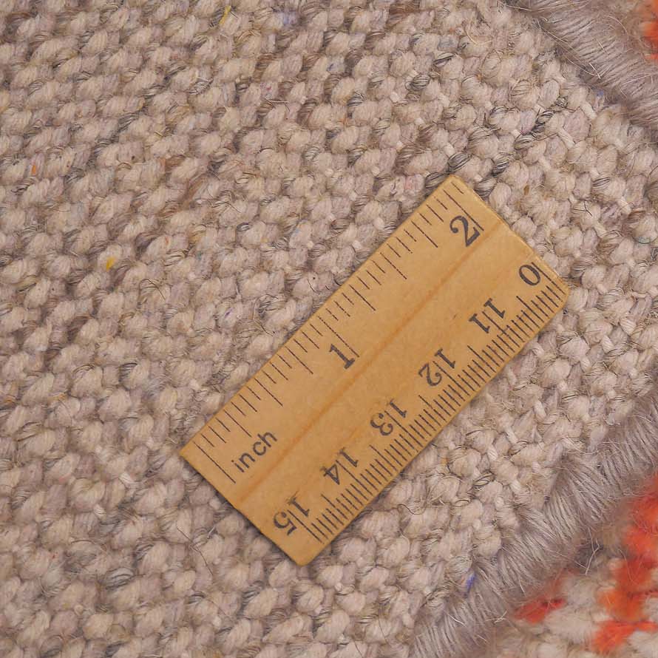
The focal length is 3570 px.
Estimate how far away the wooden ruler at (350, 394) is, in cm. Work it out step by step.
Endpoints: (515, 231), (239, 513)
Actual size ≈ 5.7 cm
Apparent size = √((515 - 239)² + (513 - 231)²) = 395 px
Depth = focal length × actual size / apparent size = 3570 × 5.7 / 395 = 51.5 cm
